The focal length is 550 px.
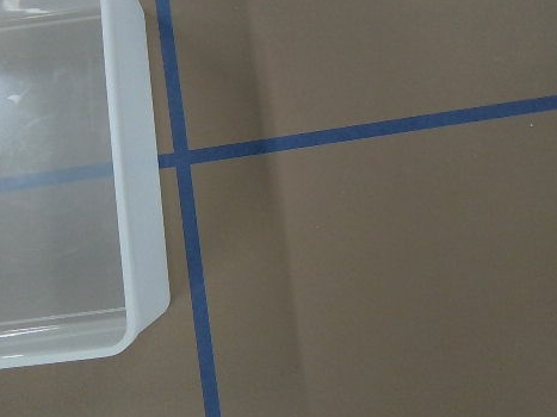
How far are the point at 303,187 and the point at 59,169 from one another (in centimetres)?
16.9

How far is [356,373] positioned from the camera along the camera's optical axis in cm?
36.8

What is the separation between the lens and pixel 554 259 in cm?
36.5

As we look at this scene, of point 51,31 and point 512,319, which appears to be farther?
point 51,31

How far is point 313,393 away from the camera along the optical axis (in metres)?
0.369

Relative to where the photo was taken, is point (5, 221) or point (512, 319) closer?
point (512, 319)

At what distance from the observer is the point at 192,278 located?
0.381 metres

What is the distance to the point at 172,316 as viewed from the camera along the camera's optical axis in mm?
379

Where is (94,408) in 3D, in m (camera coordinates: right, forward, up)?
(-0.121, 0.378, -0.132)

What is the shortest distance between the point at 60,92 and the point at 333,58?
7.61 inches

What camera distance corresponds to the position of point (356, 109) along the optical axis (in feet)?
1.251

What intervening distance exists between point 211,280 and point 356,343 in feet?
0.345

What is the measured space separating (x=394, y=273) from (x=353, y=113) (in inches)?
4.45

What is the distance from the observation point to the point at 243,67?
389 mm

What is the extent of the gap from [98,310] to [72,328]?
2.0 cm

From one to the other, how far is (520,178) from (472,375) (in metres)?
0.136

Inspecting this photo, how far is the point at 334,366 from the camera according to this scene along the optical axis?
14.56 inches

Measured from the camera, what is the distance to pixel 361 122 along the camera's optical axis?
0.380 m

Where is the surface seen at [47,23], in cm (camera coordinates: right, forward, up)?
(-16.5, 39.9, 13.2)

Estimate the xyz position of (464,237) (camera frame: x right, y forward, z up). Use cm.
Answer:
(12.6, 37.0, -2.0)

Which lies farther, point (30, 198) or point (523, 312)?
point (30, 198)
